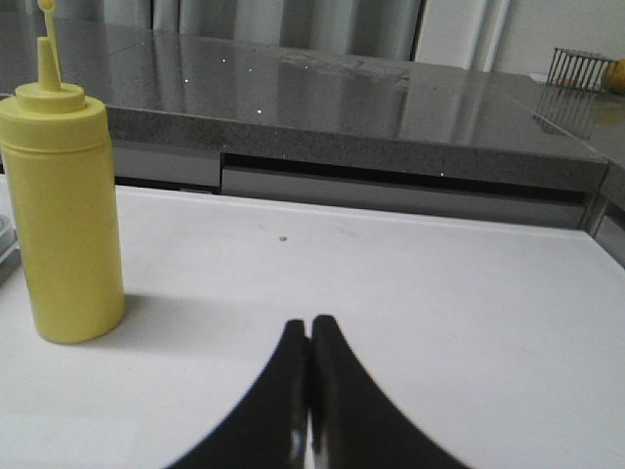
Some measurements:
Check whether the distance from the camera to pixel <101, 278> exceeds 40 centimetres. Return a boolean. -> False
Can you estimate how far pixel <208, 328> is from pixel <372, 253>? -> About 20.0 centimetres.
Less than 200 centimetres from the camera: is that where pixel <314, 17> is? Return a boolean. -> True
